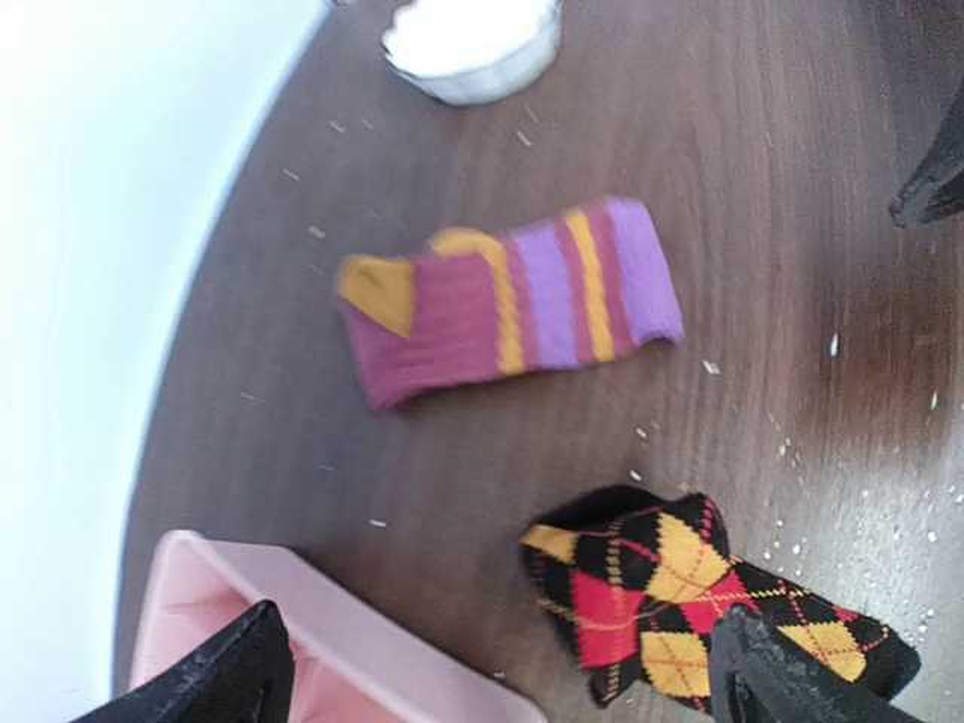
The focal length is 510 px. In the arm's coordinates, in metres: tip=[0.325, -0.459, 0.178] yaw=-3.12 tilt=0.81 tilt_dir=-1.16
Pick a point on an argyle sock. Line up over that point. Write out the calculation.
Argyle sock: pixel (634, 571)
Where the gripper would land: (588, 592)
Offset right in the image ≈ 0.017 m
Offset up in the image ≈ 0.007 m
Image right, in the arm's axes = (cos(yaw), sin(yaw)) = (cos(-3.12), sin(-3.12)) = (-1.000, -0.022)
Image up, in the arm's axes = (-sin(yaw), cos(yaw)) = (0.022, -1.000)
Move = offset right · image right + offset up · image up = 0.017 · (-1.000, -0.022) + 0.007 · (0.022, -1.000) = (-0.017, -0.007) m
Target = tip + move = (0.325, -0.459) + (-0.017, -0.007) = (0.308, -0.466) m
Distance to move = √((-0.017)² + (-0.007)²) = 0.018 m
Lined up already (within 0.02 m)? 0.018 < 0.02, so yes
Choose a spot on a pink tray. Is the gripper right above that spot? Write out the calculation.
Pink tray: pixel (363, 671)
Where the gripper would land: (588, 592)
Offset right in the image ≈ -0.093 m
Offset up in the image ≈ -0.041 m
Image right, in the arm's axes = (cos(yaw), sin(yaw)) = (cos(-3.12), sin(-3.12)) = (-1.000, -0.022)
Image up, in the arm's axes = (-sin(yaw), cos(yaw)) = (0.022, -1.000)
Move = offset right · image right + offset up · image up = -0.093 · (-1.000, -0.022) + (-0.041) · (0.022, -1.000) = (0.092, 0.043) m
Target = tip + move = (0.325, -0.459) + (0.092, 0.043) = (0.417, -0.416) m
Distance to move = √(0.092² + 0.043²) = 0.102 m
Lined up (within 0.02 m)? 0.102 ≥ 0.02, so no
